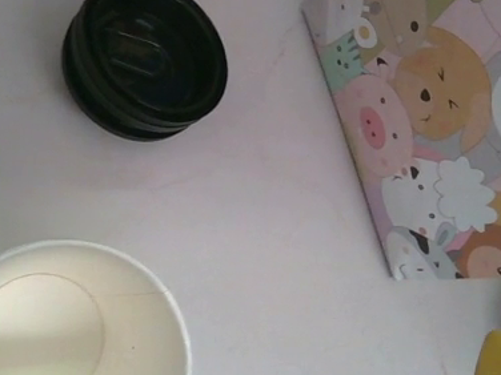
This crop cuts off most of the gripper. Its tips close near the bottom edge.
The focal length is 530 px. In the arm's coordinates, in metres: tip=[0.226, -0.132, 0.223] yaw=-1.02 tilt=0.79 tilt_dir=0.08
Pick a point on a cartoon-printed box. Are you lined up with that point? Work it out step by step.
Cartoon-printed box: at (472, 43)
Spot straight below the gripper: (59, 318)
Offset right in the image ≈ 0.179 m
Offset up in the image ≈ 0.132 m
Image right, in the arm's axes = (cos(yaw), sin(yaw)) = (cos(-1.02), sin(-1.02)) = (0.523, -0.852)
Image up, in the arm's axes = (-sin(yaw), cos(yaw)) = (0.852, 0.523)
Move = offset right × image right + offset up × image up = 0.179 × (0.523, -0.852) + 0.132 × (0.852, 0.523) = (0.206, -0.083) m
Goal = tip + move = (0.226, -0.132) + (0.206, -0.083) = (0.432, -0.215) m
Distance to move = √(0.206² + (-0.083)²) = 0.222 m
Lined up (within 0.02 m)? 0.222 ≥ 0.02, so no
